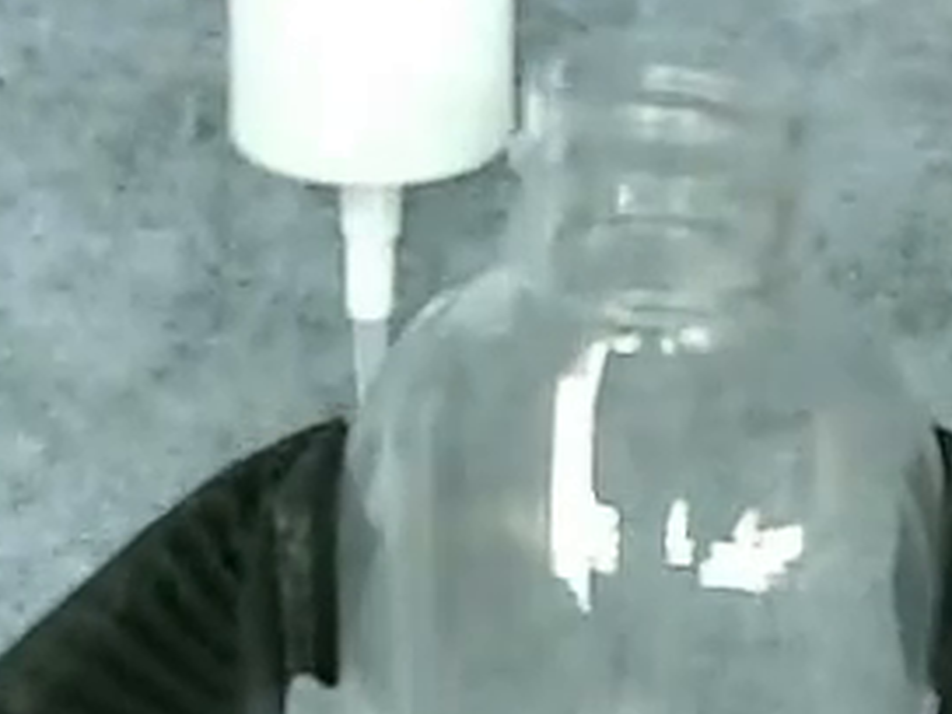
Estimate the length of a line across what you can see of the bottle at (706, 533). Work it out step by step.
Physical span ≈ 4.2 cm
Opposite edges: (344, 533), (939, 533)
Apparent span = 939 - 344 = 595 px
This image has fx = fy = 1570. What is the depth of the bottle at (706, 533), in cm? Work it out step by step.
Depth = focal length * physical span / apparent span = 1570 * 4.2 / 595 = 11.1 cm
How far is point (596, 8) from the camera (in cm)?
13.5
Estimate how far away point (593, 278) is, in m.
0.112
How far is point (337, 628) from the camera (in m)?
0.113
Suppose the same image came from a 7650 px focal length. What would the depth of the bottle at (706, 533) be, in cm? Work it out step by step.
Depth = focal length * physical span / apparent span = 7650 * 4.2 / 595 = 54.0 cm
